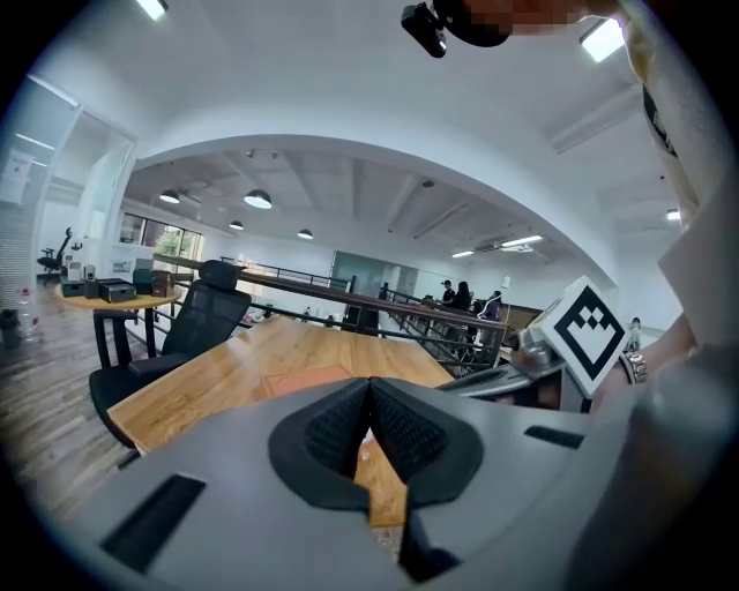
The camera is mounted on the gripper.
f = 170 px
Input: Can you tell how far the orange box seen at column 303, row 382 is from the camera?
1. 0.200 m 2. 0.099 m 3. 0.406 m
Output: 3
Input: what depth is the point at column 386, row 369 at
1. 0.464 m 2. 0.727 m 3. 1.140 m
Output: 2
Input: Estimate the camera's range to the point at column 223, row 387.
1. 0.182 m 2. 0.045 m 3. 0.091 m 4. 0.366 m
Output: 4
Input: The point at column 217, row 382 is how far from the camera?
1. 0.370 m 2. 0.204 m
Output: 1
